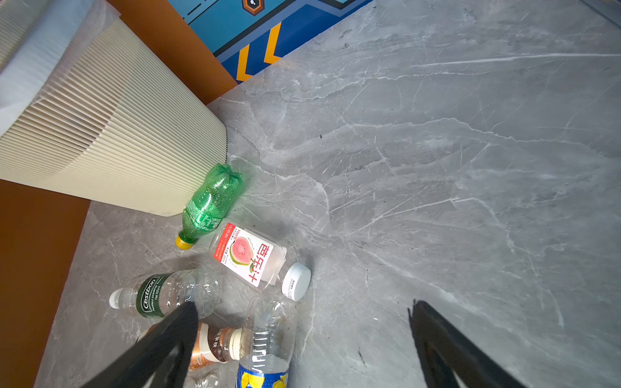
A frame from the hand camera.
Query: A hand reaching in from which edge of the photo is less likely to knock the green-labelled bottle at pixel <210, 204>, left or right?
[a] left [b] right
Result: b
Query: If the robot turns its camera a little to the left, does the cream ribbed bin at pixel <119, 139> move toward the middle of the view?
[a] no [b] yes
Result: b
Query: Sweeping your eyes across from the right edge, would the cream ribbed bin at pixel <119, 139> be seen after or before the midpoint?
[a] before [b] after
Result: b
